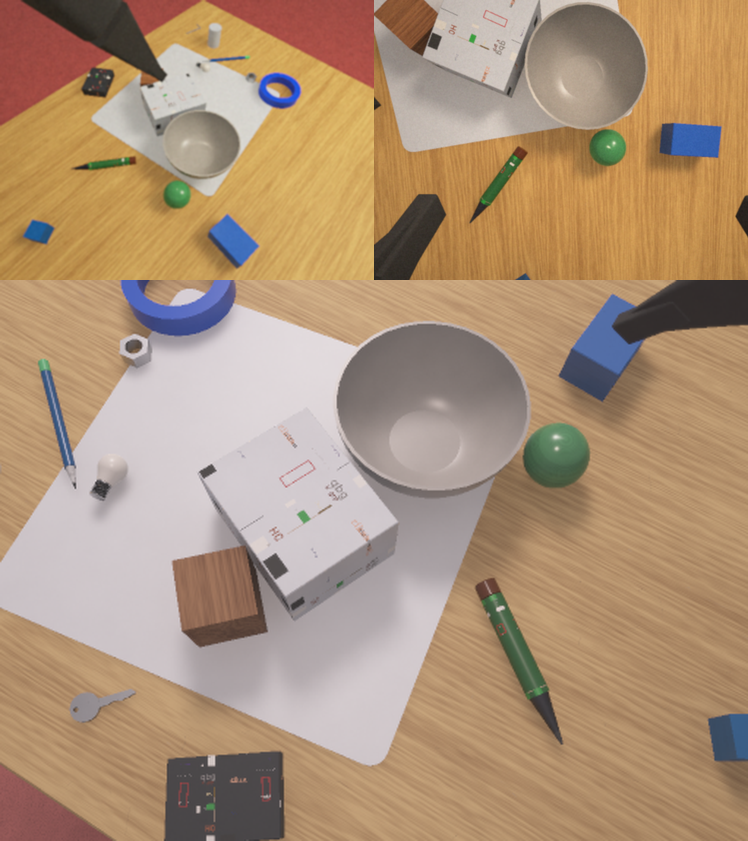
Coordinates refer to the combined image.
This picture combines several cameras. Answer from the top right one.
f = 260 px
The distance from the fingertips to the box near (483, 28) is 313 mm.
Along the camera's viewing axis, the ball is 370 mm out.
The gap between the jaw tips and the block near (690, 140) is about 348 mm.
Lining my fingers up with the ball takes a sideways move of 30 mm right.
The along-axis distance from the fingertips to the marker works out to 233 mm.
